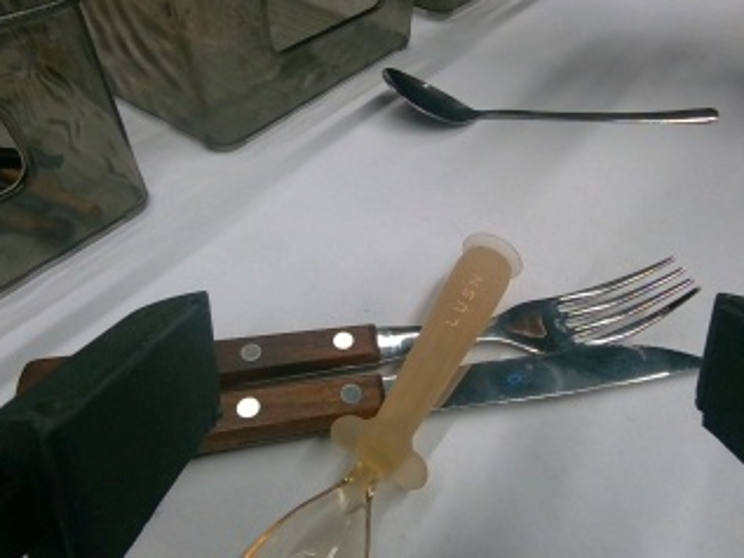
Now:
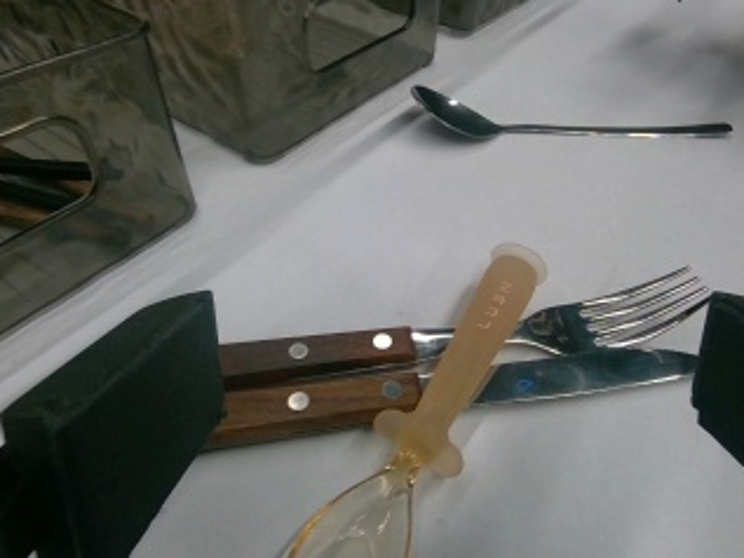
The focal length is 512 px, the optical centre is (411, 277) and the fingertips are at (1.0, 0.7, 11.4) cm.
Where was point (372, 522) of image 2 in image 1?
[326, 540]
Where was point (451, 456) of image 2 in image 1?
[415, 465]
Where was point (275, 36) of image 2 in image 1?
[232, 14]
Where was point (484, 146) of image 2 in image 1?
[461, 132]
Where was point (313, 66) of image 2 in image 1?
[275, 47]
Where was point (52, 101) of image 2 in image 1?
out of view
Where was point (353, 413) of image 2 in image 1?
[308, 420]
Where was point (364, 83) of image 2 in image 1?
[334, 66]
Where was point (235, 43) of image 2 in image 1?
[188, 21]
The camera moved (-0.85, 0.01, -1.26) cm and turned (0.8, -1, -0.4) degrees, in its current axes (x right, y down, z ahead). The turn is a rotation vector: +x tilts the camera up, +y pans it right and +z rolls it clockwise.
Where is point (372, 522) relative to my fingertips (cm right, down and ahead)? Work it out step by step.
In image 1: (326, 540)
Lens distortion: small
Without the rotation = (326, 540) rotated by (-0.8, 1, 0.4) degrees = (333, 548)
Parallax in x = 333 - 372 = -39 px
Pixels from centre = 333 - 411 = -78 px
Depth = (focal length * move right - pixels from centre * move ahead) / parallax = (512 * (-0.85) - (-78) * (-1.26)) / (-39) = (-435.2 - 98.28) / (-39) = -533.48 / (-39) = 13.7 cm
Right of the camera = (x - centre x) * depth / focal length = (372 - 411) * 13.7 / 512 = -1.0 cm
Down from the camera = (y - centre y) * depth / focal length = (522 - 277) * 13.7 / 512 = 6.6 cm
Offset = (right, down, depth) - fingertips = (-1.0, 6.6, 13.7) - (1.0, 0.7, 11.4) = (-2.0, 5.9, 2.3) cm
Would closing now pinch that exact spot? no
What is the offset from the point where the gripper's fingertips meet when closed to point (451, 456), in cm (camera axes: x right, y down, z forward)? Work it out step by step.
In image 1: (415, 465)
Lens distortion: small
Without the rotation = (415, 465) rotated by (-0.8, 1, 0.4) degrees = (423, 473)
Parallax in x = 423 - 451 = -28 px
Pixels from centre = 423 - 411 = 12 px
Depth = (focal length * move right - pixels from centre * move ahead) / parallax = (512 * (-0.85) - 12 * (-1.26)) / (-28) = (-435.2 - (-15.12)) / (-28) = -420.08 / (-28) = 15.0 cm
Right of the camera = (x - centre x) * depth / focal length = (451 - 411) * 15.0 / 512 = 1.2 cm
Down from the camera = (y - centre y) * depth / focal length = (456 - 277) * 15.0 / 512 = 5.2 cm
Offset = (right, down, depth) - fingertips = (1.2, 5.2, 15.0) - (1.0, 0.7, 11.4) = (0.2, 4.5, 3.6) cm
Would closing now pinch that exact spot? no
